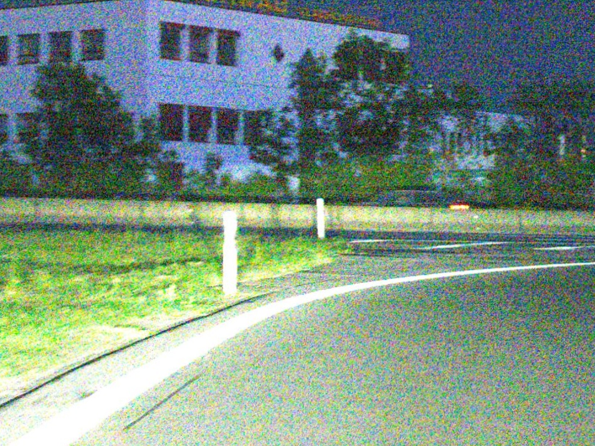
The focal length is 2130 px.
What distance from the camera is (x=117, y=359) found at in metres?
17.8

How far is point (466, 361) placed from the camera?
60.6 feet

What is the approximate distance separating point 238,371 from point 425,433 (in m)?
3.70

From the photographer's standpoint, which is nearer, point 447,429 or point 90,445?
point 90,445

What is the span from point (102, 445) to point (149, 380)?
3.72m

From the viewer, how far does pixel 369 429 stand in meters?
13.0

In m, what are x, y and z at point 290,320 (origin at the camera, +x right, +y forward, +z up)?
(-0.07, 22.32, -1.01)

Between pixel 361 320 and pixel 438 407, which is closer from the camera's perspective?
pixel 438 407

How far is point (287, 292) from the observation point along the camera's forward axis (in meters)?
27.0

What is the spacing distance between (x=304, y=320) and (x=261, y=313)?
2.46 feet

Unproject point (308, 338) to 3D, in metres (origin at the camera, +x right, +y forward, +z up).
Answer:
(0.11, 20.26, -1.09)

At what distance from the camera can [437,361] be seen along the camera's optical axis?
18472 millimetres

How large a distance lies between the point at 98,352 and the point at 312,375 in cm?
241

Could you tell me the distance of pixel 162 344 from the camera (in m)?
18.9

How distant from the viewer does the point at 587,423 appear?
13.9 metres

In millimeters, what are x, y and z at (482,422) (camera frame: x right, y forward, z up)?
(1198, 13815, -1285)

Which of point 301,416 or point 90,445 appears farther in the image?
point 301,416

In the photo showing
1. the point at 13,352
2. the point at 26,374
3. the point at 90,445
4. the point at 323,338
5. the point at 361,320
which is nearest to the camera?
the point at 90,445

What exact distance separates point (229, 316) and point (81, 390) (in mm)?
8029

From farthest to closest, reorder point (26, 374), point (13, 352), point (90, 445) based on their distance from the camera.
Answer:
1. point (13, 352)
2. point (26, 374)
3. point (90, 445)

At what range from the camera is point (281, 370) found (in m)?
16.9

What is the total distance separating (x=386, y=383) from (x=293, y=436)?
355 centimetres

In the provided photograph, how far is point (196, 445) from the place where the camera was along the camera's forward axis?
1209 centimetres
